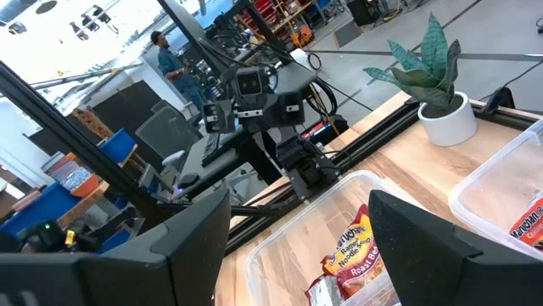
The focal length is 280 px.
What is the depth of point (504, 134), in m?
0.535
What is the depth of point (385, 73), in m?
0.586
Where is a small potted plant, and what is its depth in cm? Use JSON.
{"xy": [427, 79], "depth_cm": 52.4}
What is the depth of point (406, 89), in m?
0.553
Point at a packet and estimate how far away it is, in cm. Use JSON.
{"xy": [355, 263], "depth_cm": 40.4}
